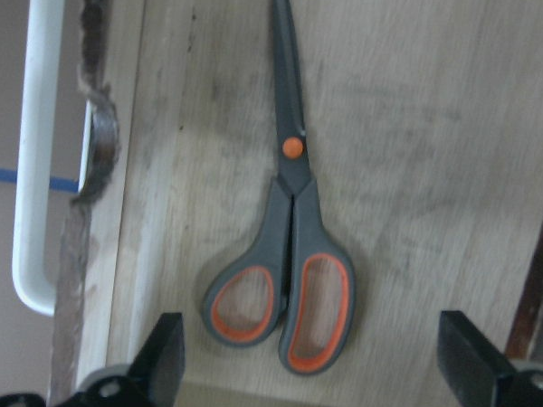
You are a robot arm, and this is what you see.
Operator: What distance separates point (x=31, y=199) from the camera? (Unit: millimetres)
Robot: 180 mm
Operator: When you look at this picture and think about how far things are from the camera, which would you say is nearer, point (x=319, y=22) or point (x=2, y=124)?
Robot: point (x=319, y=22)
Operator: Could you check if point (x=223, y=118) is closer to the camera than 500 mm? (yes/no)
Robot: yes
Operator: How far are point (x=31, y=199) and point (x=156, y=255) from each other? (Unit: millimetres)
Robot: 59 mm
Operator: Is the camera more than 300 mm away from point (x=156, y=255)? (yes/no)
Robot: no
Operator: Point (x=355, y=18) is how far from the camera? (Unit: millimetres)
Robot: 191 mm
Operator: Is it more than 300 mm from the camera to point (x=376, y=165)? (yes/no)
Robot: no
